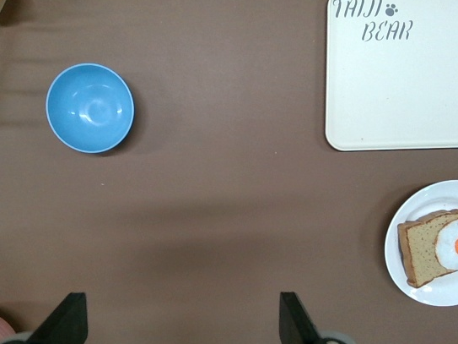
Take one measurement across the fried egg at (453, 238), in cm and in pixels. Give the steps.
Physical span ≈ 8.5 cm
Endpoints: (453, 221), (453, 269)
Span in pixels = 269 - 221 = 48 px
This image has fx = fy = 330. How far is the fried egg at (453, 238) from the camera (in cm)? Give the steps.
Distance from the camera = focal length · physical span / span in pixels = 330 · 8.5 / 48 = 58.4 cm
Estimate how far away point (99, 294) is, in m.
0.592
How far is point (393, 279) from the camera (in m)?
0.560
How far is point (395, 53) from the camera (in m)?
0.537
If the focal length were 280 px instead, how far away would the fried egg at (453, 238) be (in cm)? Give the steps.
Distance from the camera = focal length · physical span / span in pixels = 280 · 8.5 / 48 = 49.6 cm
